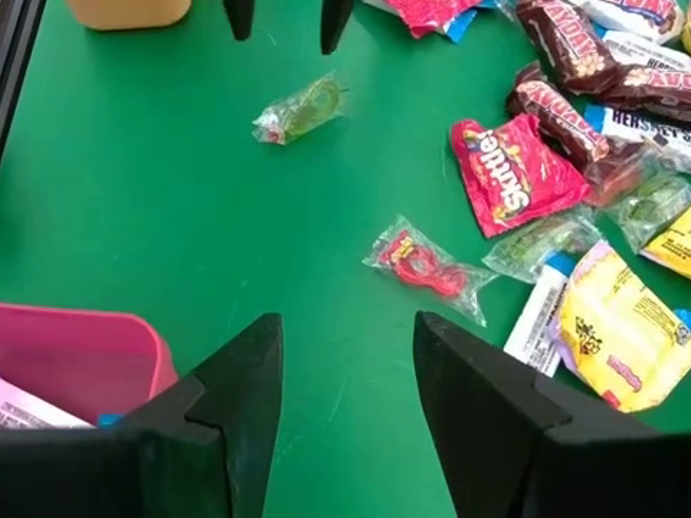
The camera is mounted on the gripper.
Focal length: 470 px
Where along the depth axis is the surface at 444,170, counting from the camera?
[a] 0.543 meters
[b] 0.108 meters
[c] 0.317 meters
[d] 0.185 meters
c
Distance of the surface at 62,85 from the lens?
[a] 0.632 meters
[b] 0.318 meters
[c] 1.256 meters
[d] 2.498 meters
b
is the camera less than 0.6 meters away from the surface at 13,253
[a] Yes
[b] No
a
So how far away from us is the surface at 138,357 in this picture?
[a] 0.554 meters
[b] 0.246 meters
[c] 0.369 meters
b
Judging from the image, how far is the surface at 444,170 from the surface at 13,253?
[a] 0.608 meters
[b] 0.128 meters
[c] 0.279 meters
c
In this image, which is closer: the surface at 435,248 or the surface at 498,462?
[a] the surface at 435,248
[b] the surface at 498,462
b
